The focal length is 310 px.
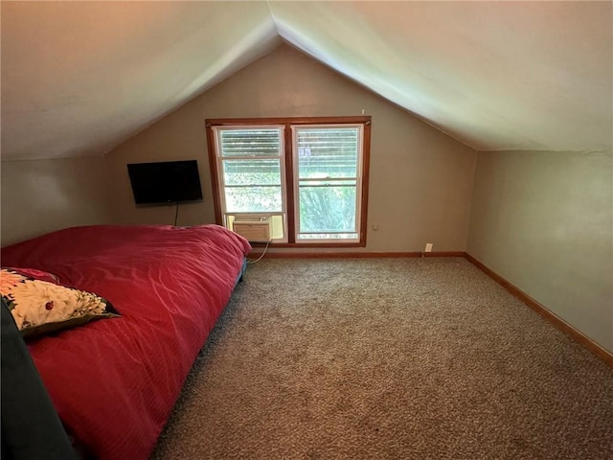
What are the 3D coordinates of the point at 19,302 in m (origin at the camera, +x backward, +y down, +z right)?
(-1.12, 0.26, -1.03)

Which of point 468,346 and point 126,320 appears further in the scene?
point 468,346

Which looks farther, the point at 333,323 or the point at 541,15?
the point at 333,323

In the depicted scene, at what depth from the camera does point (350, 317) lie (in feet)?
8.22

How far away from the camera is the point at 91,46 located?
5.35ft

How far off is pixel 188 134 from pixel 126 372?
298 cm

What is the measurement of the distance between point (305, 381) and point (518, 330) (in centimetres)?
166

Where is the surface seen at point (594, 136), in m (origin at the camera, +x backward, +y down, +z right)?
(-1.78, -0.54, 1.65)

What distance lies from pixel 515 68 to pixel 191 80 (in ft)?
8.26

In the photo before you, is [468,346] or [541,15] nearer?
[541,15]

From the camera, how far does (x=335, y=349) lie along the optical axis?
211cm

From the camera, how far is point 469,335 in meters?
2.24

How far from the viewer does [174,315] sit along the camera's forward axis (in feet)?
5.27

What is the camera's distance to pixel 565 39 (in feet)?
3.45

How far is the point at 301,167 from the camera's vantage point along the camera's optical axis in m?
3.70

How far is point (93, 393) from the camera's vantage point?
1.04 metres

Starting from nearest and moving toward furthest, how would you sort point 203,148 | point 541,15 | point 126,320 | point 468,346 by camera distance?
1. point 541,15
2. point 126,320
3. point 468,346
4. point 203,148

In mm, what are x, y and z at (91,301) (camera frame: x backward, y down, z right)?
(-1357, 312, -941)

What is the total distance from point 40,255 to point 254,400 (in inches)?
71.4

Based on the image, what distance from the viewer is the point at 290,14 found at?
6.87ft

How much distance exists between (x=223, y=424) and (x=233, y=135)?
2.99 metres

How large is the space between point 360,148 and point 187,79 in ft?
6.30

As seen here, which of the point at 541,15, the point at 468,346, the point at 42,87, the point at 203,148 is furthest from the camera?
the point at 203,148
